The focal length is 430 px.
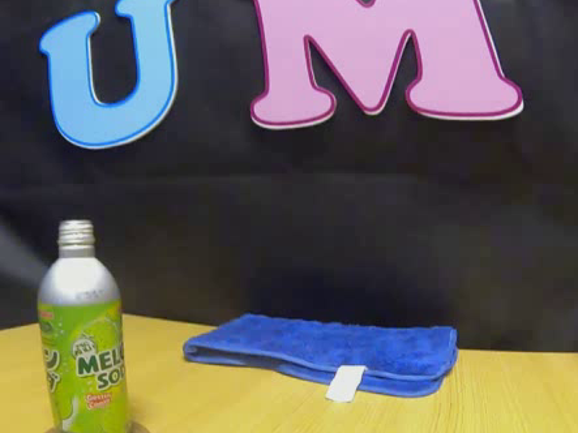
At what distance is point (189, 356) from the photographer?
21.24 inches

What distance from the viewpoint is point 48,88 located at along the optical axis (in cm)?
75.9

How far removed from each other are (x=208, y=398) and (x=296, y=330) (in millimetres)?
237

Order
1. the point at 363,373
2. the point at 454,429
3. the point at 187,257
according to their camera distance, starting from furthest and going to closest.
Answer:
the point at 187,257 > the point at 363,373 > the point at 454,429

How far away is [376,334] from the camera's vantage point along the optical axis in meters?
0.574

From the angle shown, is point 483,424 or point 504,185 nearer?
point 483,424

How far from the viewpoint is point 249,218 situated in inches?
25.68

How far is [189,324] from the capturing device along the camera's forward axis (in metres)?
0.729

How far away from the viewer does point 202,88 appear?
2.105ft

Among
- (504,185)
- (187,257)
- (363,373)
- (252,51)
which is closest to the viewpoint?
(363,373)

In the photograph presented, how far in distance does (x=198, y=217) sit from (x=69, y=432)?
0.484 meters

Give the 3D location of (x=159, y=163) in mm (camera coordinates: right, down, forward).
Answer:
(-219, -108, 694)

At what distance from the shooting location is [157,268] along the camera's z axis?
0.735 m

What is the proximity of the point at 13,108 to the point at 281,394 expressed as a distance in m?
0.915

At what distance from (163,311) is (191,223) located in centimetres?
21.1

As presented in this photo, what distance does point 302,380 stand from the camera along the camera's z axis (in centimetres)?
46.6

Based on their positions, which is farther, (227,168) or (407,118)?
(227,168)

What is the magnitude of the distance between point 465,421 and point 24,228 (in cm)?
98.2

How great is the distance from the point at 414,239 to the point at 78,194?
2.093ft

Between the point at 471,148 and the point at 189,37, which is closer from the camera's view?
the point at 471,148

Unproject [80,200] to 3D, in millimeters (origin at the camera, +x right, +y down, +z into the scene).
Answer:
(-419, -47, 773)

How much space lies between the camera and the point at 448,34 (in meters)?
0.491

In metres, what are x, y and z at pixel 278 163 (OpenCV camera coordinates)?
(-0.014, -0.090, 0.621)
